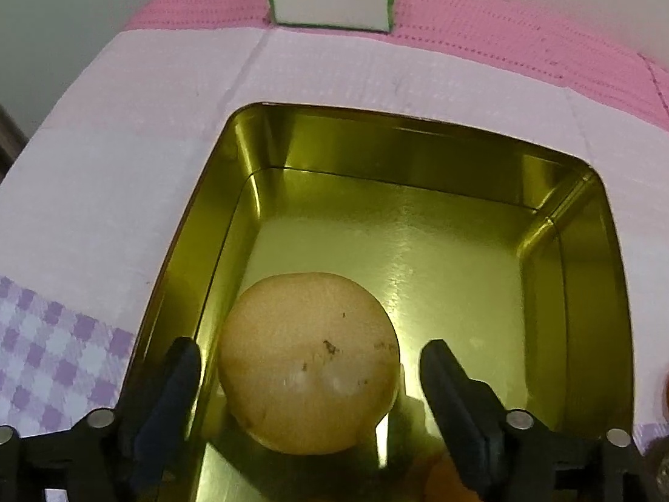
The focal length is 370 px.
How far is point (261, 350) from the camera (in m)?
0.109
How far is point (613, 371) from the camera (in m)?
0.104
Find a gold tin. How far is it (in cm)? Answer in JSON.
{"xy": [580, 259], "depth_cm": 14.6}
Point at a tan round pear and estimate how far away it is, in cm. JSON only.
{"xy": [307, 362], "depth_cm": 10.5}
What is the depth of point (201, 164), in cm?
20.6
